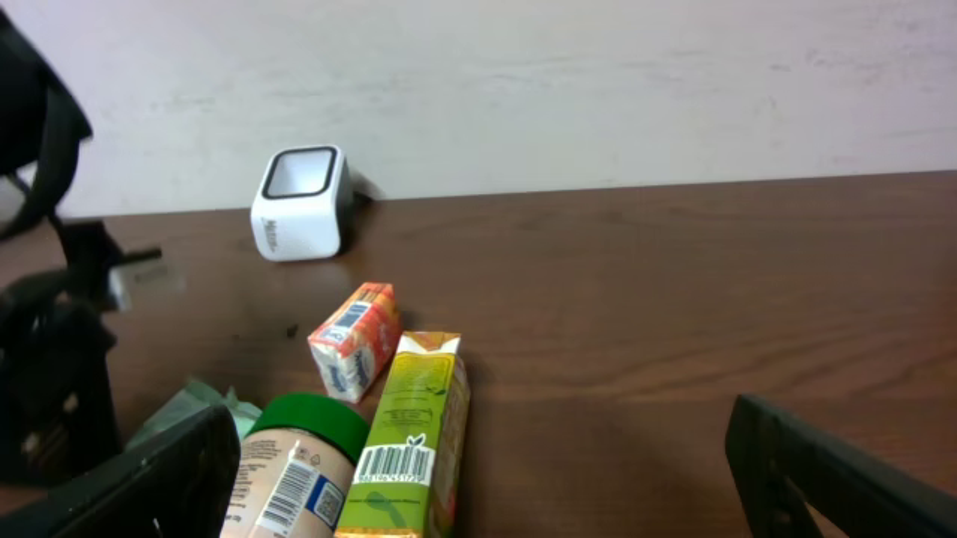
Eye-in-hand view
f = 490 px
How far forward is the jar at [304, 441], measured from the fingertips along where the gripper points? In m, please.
0.098 m.

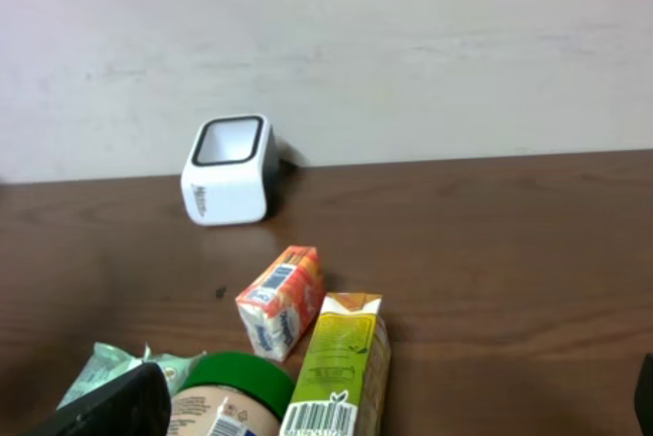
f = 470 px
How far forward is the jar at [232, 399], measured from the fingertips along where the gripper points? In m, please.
0.098 m.

